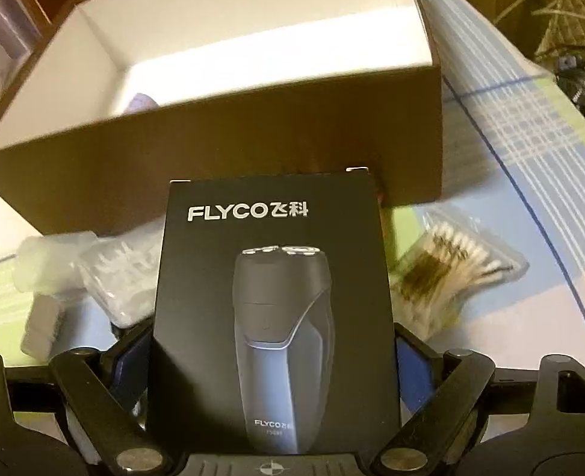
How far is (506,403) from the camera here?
0.080m

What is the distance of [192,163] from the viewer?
0.271m

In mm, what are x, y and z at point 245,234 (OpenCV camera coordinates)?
(-15, -1, 141)

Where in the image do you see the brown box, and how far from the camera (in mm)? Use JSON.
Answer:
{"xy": [224, 149], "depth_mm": 257}

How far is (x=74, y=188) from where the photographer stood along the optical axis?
29.9 centimetres

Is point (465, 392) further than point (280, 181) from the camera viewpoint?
No

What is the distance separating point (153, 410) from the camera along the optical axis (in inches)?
4.55

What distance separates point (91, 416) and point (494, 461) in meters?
0.065

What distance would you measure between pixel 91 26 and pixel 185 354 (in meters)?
0.456

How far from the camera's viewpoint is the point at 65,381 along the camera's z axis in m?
0.078

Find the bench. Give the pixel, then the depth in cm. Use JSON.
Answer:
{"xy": [573, 263], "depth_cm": 24.2}

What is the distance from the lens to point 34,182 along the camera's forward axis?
295 mm

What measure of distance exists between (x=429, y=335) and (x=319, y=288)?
0.143m

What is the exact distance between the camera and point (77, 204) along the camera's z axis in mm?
317

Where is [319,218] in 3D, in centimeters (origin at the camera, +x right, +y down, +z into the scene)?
(0.8, -0.6, 14.2)

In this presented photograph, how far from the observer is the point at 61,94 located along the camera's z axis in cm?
39.1

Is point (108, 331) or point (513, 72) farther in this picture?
point (513, 72)

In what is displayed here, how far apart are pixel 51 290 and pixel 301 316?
291 mm

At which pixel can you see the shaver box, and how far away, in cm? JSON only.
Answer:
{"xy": [275, 317], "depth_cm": 12.5}

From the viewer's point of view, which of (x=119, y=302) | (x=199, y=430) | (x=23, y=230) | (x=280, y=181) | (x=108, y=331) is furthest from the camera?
(x=23, y=230)
